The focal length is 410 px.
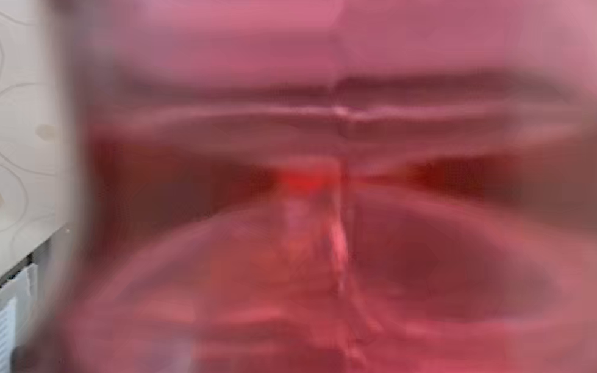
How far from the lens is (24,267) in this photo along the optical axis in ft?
1.878

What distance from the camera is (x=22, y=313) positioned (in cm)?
51.2

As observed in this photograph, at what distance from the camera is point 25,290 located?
1.764 ft

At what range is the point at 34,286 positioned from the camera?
1.752 ft

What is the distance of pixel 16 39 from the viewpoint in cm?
48.6

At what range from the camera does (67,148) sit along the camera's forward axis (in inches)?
21.65
